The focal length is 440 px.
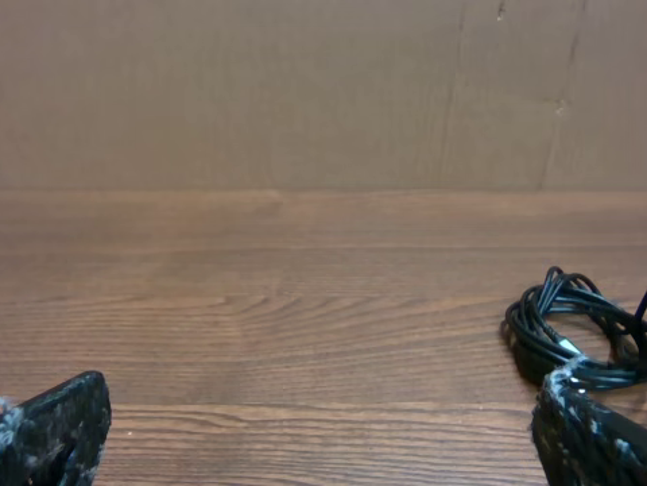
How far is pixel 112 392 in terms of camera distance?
311 mm

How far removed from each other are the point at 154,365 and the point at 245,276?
0.423 ft

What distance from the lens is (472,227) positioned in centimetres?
51.6

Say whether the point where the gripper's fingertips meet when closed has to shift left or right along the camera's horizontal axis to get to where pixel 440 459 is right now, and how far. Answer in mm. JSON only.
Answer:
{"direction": "right", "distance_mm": 71}

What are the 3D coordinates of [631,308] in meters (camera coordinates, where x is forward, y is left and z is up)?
(0.382, -0.274, -0.058)

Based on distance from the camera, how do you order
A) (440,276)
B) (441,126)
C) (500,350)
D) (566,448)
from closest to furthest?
(566,448)
(500,350)
(440,276)
(441,126)

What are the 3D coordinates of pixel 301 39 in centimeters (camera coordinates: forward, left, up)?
(52.8, 2.7, 24.5)

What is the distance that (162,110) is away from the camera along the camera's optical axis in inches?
22.44

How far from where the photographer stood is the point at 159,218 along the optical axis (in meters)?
0.55

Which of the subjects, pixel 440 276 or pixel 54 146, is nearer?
pixel 440 276

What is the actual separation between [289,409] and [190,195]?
39.3 centimetres

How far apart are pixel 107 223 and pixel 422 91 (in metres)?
0.43

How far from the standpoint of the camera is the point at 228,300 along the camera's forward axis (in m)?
0.40

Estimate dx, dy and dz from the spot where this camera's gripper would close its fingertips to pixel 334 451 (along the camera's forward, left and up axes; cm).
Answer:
(17.5, -0.7, -9.5)

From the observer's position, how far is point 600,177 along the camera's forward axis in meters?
0.61

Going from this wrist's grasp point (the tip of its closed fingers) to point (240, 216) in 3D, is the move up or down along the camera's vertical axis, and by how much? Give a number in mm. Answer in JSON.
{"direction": "up", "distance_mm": 67}

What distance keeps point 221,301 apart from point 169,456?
6.04 inches

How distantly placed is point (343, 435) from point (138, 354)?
0.572 ft

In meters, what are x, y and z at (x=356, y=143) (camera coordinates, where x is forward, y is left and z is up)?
(0.588, -0.044, 0.133)

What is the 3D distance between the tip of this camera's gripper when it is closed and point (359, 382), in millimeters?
232

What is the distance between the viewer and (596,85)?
21.63 inches

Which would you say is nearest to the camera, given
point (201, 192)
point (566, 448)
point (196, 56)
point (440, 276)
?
point (566, 448)

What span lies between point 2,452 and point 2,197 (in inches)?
26.76

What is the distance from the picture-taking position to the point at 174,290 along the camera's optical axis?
416 millimetres

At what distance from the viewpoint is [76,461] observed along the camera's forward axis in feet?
0.28

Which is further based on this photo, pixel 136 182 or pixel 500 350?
pixel 136 182

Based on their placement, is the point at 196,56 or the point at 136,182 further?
the point at 136,182
